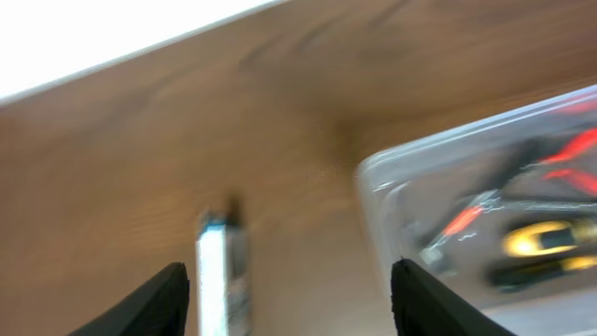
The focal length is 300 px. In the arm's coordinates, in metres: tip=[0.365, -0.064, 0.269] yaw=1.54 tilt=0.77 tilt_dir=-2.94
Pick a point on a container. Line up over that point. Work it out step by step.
Container: at (423, 177)
Where the gripper would land: (351, 263)
Offset right in the picture ≈ 0.090 m
Offset up in the picture ≈ 0.099 m
Picture right, in the arm's axes = (cos(yaw), sin(yaw)) = (cos(1.54), sin(1.54)) = (0.031, 1.000)
Picture up, in the arm's axes = (-sin(yaw), cos(yaw)) = (-1.000, 0.031)
Move = offset right × picture right + offset up × picture up = 0.090 × (0.031, 1.000) + 0.099 × (-1.000, 0.031) = (-0.096, 0.093) m
New position = tip + move = (0.365, -0.064) + (-0.096, 0.093) = (0.269, 0.029) m
Distance to move = √((-0.096)² + 0.093²) = 0.134 m
Lined up before moving (within 0.02 m)? 0.134 ≥ 0.02, so no
